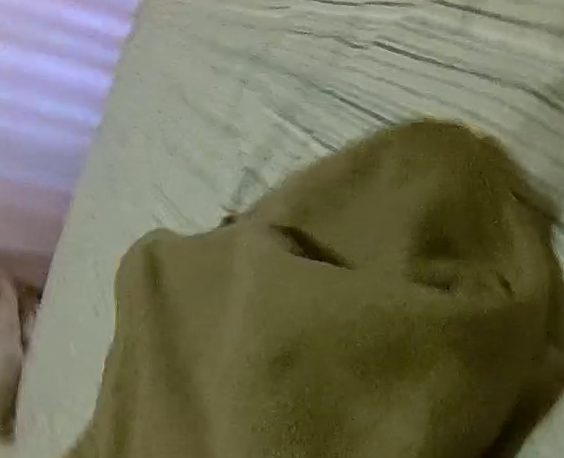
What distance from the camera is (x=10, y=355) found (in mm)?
1556

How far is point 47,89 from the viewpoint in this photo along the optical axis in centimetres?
175.9

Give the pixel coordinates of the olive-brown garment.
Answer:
(350, 352)

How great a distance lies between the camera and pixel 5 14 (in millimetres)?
1638

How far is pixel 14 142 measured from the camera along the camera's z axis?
5.837 ft

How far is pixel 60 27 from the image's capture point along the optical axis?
1.707 m

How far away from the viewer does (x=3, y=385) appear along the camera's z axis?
152.7cm
